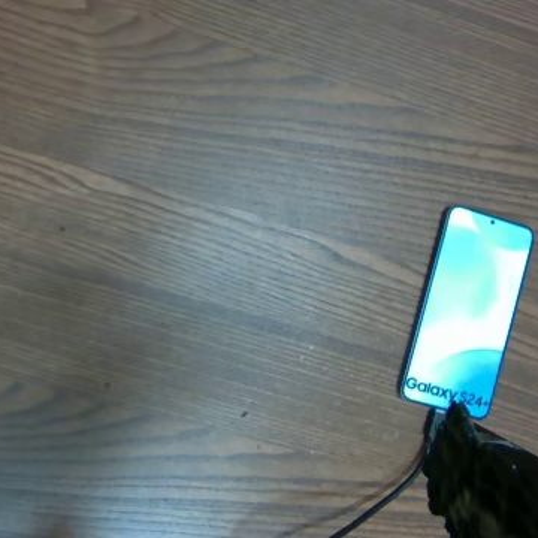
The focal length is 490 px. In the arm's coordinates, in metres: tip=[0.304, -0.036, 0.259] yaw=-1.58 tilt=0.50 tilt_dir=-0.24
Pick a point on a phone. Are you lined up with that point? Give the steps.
Phone: pixel (475, 277)
Spot straight below the gripper: (164, 325)
Gap right in the image ~ 0.243 m
Gap up in the image ~ 0.039 m
Image right, in the arm's axes = (cos(yaw), sin(yaw)) = (cos(-1.58), sin(-1.58)) = (-0.009, -1.000)
Image up, in the arm's axes = (-sin(yaw), cos(yaw)) = (1.000, -0.009)
Move = gap right * image right + gap up * image up = 0.243 * (-0.009, -1.000) + 0.039 * (1.000, -0.009) = (0.037, -0.243) m
Target = tip + move = (0.304, -0.036) + (0.037, -0.243) = (0.341, -0.279) m
Length of the move = sqrt(0.037**2 + (-0.243)**2) = 0.246 m
Lined up (within 0.02 m)? 0.246 >= 0.02, so no
